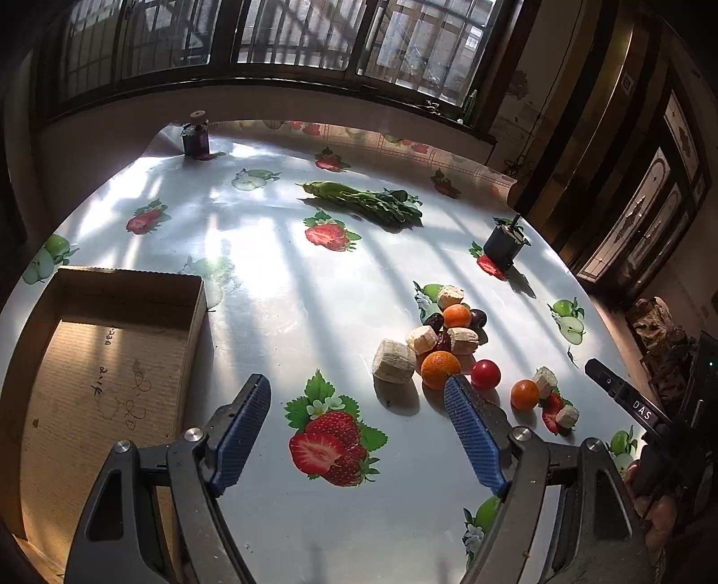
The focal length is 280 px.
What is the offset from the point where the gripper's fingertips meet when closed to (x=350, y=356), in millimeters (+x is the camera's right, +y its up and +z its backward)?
(-6, -13, -111)

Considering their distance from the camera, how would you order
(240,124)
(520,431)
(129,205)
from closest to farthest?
1. (520,431)
2. (129,205)
3. (240,124)

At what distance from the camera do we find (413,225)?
1.402 ft

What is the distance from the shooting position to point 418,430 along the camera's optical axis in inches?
8.25

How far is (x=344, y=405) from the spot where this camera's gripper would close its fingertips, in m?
0.09

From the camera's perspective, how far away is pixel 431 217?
465mm

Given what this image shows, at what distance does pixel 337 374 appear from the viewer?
22.7 cm

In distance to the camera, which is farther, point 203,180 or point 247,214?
point 203,180

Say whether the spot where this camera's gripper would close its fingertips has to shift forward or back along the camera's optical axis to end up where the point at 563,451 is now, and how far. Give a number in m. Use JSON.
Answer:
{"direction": "back", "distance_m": 0.070}

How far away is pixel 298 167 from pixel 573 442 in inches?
24.57

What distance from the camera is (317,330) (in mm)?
251

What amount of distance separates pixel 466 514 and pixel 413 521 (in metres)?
0.05

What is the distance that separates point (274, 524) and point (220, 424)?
4.97 inches

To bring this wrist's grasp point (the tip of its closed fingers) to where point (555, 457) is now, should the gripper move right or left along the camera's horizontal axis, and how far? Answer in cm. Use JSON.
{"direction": "right", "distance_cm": 6.1}

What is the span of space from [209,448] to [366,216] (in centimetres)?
38.9

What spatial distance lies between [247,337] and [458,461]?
21.2cm

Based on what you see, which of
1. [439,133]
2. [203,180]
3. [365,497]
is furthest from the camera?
[439,133]

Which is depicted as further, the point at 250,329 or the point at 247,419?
the point at 250,329

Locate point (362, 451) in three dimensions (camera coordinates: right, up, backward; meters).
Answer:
(0.004, -0.113, -0.188)

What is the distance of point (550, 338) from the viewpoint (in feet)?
1.10

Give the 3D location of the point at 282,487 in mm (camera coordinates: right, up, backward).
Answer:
(-53, -128, -156)

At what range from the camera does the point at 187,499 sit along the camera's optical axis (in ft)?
0.14

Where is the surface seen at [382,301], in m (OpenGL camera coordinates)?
(0.026, 0.002, -0.296)

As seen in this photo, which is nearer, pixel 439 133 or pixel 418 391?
pixel 418 391

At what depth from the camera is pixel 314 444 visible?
184 mm

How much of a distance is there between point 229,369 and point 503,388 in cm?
27.0

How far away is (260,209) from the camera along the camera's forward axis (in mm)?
357
